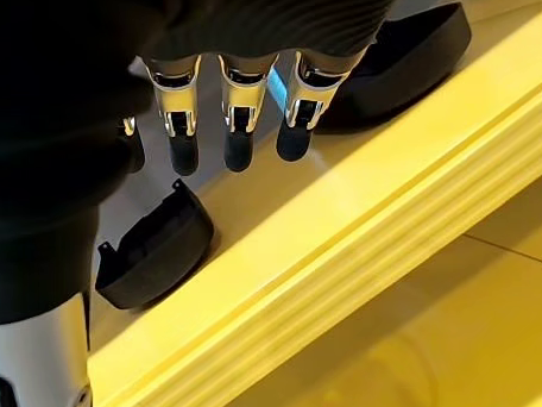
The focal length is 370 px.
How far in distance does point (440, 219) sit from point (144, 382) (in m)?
0.207

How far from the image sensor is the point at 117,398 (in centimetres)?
22.4

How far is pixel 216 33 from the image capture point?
83 millimetres

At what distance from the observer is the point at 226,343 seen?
0.730 feet

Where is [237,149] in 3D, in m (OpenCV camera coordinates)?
(-0.017, -0.027, 0.193)

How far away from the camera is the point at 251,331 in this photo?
22.5cm

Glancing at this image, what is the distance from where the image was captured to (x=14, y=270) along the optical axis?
5.6cm

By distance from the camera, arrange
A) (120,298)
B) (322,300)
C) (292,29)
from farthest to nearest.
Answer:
1. (120,298)
2. (322,300)
3. (292,29)

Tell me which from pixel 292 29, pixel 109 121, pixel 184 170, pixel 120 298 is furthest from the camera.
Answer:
pixel 120 298

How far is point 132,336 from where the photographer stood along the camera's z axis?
0.296m

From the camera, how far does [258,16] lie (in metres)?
0.080

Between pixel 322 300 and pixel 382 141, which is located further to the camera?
pixel 382 141

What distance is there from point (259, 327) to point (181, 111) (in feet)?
0.444

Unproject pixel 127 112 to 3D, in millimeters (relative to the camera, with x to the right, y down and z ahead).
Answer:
(-24, -15, 61)

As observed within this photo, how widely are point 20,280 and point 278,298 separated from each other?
0.178 meters

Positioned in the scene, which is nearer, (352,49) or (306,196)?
(352,49)

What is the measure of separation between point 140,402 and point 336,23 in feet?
0.746

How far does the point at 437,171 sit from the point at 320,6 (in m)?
0.178

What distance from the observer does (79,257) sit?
6.5cm

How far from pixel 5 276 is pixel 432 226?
22.7 cm

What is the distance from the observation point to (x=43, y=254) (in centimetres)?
5.8

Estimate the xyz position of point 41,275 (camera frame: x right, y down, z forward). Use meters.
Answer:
(-0.039, 0.012, 0.060)

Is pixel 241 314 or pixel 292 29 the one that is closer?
pixel 292 29
